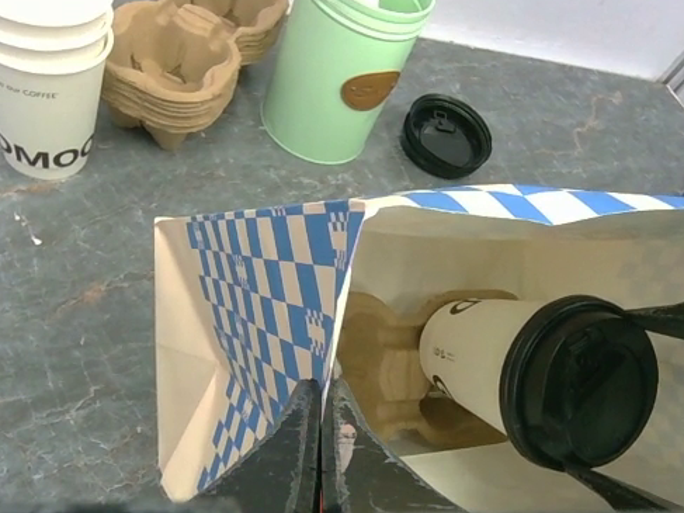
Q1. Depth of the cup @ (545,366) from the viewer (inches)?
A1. around 11.0 in

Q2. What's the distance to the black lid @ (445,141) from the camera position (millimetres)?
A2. around 615 mm

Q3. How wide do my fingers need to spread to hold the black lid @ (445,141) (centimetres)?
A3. around 9.3 cm

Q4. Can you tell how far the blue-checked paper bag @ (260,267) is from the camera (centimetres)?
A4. around 18.3 cm

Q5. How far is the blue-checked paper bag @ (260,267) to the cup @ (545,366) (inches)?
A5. around 6.2 in

